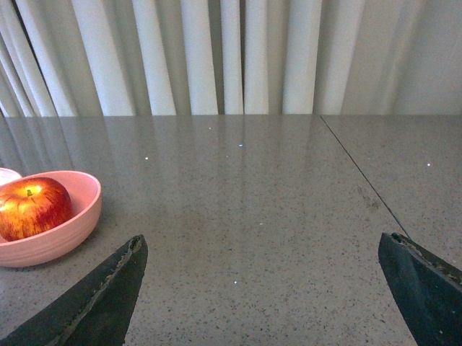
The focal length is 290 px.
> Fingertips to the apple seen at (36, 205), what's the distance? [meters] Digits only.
0.275
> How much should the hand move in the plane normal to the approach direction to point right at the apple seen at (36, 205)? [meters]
0.204 left, then 0.098 down
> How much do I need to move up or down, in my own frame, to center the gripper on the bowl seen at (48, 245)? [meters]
0.118 down
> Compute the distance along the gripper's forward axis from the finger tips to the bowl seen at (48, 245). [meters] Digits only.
0.120
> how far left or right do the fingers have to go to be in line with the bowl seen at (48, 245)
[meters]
0.178 left
